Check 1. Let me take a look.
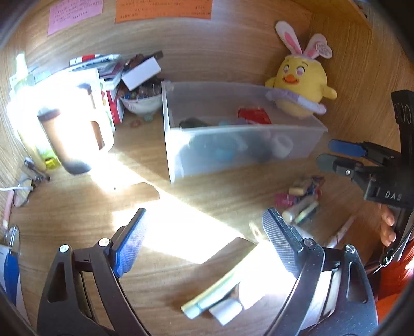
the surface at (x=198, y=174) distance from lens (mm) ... 214
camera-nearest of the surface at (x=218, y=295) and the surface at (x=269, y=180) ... surface at (x=218, y=295)
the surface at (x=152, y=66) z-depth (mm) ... 239
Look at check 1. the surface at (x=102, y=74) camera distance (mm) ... 181
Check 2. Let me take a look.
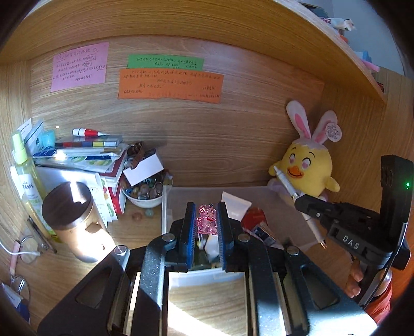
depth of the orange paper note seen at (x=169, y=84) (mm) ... 273
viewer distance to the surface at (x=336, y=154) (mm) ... 325
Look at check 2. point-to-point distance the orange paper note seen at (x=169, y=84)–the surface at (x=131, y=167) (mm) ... 172
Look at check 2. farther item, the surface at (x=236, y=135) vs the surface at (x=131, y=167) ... surface at (x=236, y=135)
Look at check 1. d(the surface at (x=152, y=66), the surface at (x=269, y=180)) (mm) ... 280
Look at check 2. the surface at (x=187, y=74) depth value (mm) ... 269
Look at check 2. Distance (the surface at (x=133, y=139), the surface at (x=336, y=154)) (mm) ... 513
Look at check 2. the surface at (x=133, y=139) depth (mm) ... 312
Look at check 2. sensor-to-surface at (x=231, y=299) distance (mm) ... 179
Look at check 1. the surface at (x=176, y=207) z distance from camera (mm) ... 178
